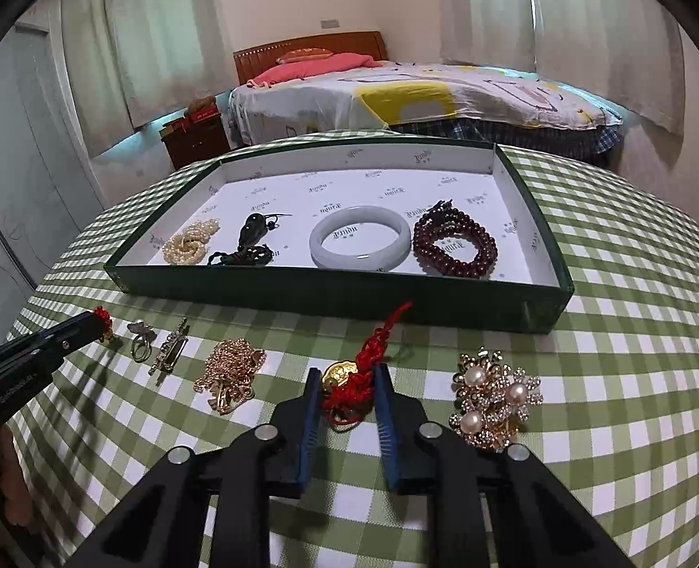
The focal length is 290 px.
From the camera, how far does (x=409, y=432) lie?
0.250 ft

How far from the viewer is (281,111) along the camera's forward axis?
79.6cm

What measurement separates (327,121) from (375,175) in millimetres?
373

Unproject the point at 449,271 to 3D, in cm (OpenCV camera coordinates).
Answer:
(5.4, -0.7, 15.2)

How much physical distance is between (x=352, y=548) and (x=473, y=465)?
0.208 ft

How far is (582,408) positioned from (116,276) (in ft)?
1.082

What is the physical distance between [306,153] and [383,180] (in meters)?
0.099

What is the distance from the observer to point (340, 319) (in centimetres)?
15.8

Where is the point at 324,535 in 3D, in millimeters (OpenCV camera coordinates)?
(-9, 95, 79)

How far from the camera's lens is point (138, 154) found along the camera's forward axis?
1761 mm

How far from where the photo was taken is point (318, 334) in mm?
152

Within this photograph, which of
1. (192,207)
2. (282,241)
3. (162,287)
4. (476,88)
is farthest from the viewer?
(476,88)

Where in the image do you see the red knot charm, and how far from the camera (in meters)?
(356, 382), 0.114 meters

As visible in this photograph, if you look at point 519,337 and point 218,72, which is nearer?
point 519,337

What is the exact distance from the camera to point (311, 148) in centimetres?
30.0

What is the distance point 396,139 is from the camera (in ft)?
0.894

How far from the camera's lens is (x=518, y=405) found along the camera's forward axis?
0.300 feet

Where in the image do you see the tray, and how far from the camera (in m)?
[337, 293], 0.142 m

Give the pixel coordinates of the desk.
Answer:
(617, 359)

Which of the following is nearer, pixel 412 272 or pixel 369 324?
pixel 369 324
